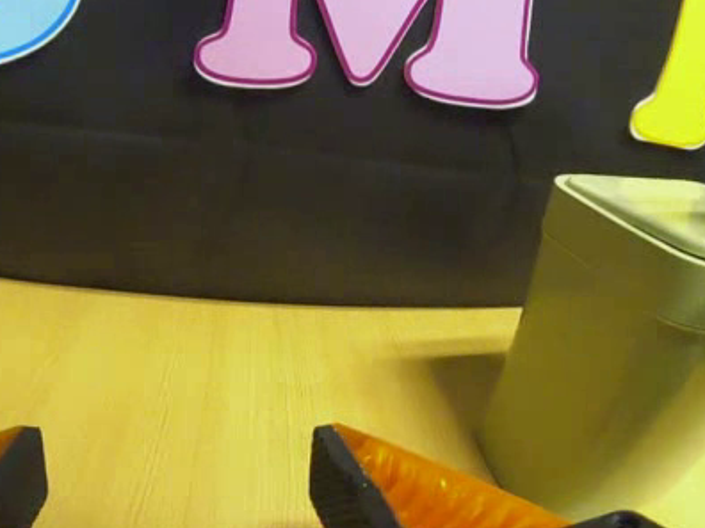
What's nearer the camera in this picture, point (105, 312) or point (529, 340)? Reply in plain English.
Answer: Point (529, 340) is nearer.
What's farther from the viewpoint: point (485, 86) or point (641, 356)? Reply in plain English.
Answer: That's point (485, 86).
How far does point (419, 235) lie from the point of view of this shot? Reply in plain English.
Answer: 671 millimeters.
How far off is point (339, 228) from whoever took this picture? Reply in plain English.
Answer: Looks like 648 millimeters.
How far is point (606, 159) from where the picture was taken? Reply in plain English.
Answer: It's about 615 millimeters away.
